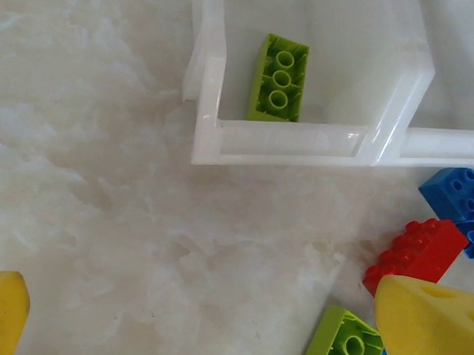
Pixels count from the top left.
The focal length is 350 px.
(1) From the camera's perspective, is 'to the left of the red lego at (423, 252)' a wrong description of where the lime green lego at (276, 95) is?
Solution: no
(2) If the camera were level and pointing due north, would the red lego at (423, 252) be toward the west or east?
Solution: east
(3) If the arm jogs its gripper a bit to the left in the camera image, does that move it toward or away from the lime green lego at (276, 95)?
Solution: away from
